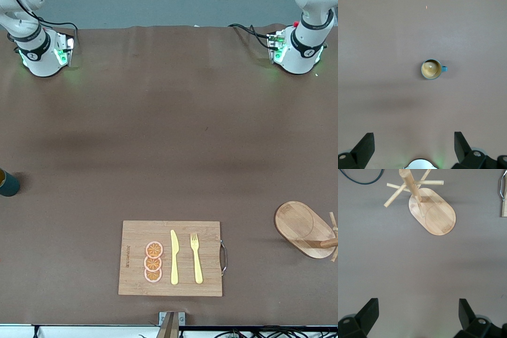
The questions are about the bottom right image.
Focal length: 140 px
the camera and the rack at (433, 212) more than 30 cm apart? Yes.
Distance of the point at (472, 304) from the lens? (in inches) ~25.0 in.
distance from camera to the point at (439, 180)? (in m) ~0.554 m.
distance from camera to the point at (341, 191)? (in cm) ~59.1 cm.
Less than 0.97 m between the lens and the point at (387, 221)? Yes.
